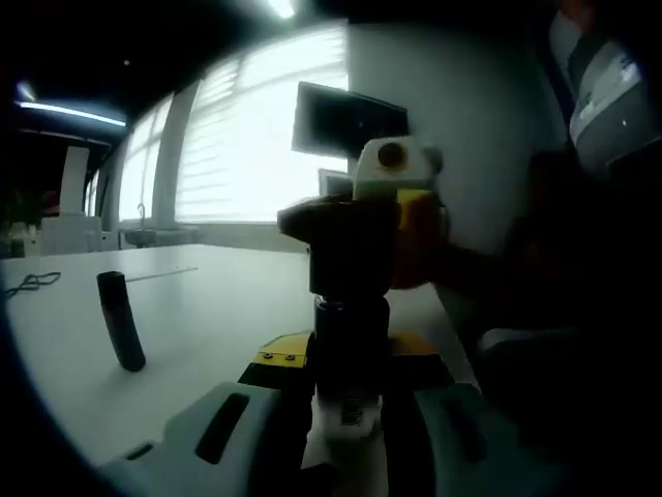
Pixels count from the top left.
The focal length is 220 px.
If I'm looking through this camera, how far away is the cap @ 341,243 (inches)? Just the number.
3
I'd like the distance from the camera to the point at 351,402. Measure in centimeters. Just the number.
8
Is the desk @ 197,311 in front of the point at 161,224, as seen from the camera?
Yes
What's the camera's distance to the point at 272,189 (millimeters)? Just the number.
1409
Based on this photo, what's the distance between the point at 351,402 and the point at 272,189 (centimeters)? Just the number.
146
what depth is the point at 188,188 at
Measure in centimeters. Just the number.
169
